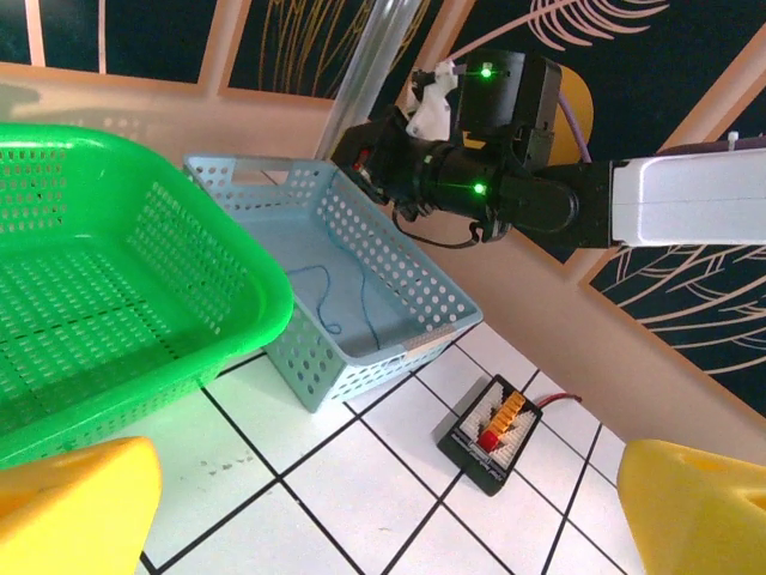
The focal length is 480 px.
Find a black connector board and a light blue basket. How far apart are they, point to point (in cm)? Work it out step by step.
Black connector board: pixel (487, 464), depth ~ 43.3 cm
Light blue basket: pixel (299, 206), depth ~ 62.3 cm
Gap across the image ~ 33.8 cm
Depth gap = 62.3 - 43.3 = 19.0 cm
Total distance = sqrt(gap across the image**2 + depth gap**2) = sqrt(33.8**2 + 19.0**2) = 38.8 cm
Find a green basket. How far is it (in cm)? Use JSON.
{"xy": [134, 286], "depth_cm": 41.8}
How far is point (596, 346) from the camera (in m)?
0.651
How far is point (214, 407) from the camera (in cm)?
37.2
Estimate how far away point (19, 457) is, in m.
0.206
